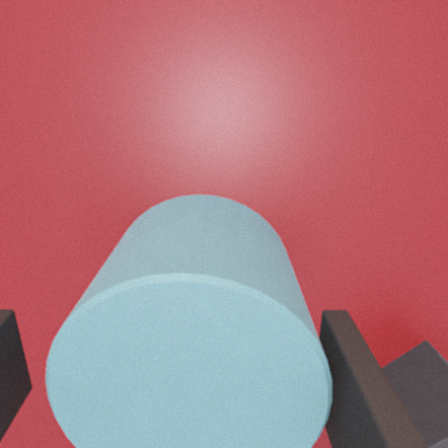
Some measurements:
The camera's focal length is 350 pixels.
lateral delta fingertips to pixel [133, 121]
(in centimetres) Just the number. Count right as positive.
-1.4

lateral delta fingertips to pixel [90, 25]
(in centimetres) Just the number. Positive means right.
-2.4

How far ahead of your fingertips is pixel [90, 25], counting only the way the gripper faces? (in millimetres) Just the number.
39

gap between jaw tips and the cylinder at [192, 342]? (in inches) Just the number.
0.9

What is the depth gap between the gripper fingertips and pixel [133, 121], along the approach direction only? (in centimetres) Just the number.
3.9

